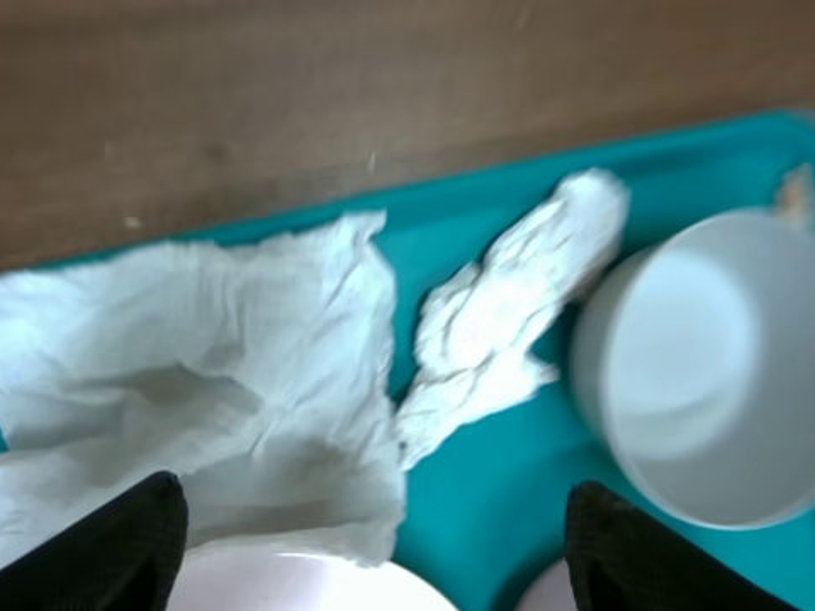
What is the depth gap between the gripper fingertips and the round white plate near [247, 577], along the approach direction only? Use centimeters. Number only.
7.2
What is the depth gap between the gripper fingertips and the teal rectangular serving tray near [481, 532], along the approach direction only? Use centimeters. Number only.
10.2
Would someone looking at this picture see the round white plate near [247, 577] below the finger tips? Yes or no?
Yes.
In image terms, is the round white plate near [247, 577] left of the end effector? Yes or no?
Yes.
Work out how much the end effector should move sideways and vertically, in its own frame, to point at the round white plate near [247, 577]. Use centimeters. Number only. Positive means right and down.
[-5.0, 11.4]
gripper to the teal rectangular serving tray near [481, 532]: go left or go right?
right
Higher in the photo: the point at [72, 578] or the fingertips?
The fingertips.
